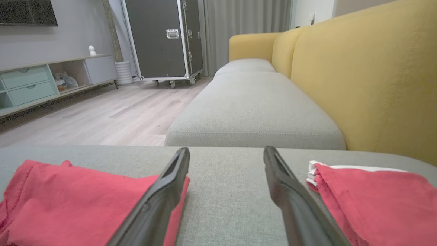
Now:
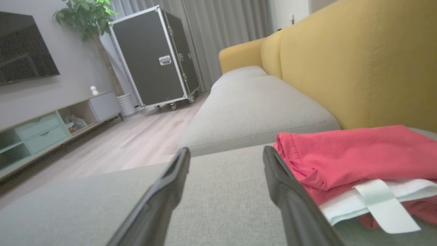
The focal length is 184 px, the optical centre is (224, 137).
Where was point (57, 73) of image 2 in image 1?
[55, 24]
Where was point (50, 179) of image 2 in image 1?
[29, 136]
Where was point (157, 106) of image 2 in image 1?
[156, 81]
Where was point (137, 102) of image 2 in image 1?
[136, 72]
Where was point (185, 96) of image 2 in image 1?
[186, 76]
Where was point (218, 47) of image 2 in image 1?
[230, 32]
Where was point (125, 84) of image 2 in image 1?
[126, 50]
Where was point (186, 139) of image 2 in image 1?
[179, 124]
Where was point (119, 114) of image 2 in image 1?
[115, 81]
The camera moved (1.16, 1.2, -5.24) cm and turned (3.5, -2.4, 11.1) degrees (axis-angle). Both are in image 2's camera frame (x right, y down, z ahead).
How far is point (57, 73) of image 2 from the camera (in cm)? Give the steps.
Same point in image 1: (55, 24)
Lens distortion: too large to triangulate
Depth ≈ 217.4 cm
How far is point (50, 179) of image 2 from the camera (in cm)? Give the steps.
Same point in image 1: (29, 136)
Lens distortion: too large to triangulate
Depth ≈ 145.0 cm
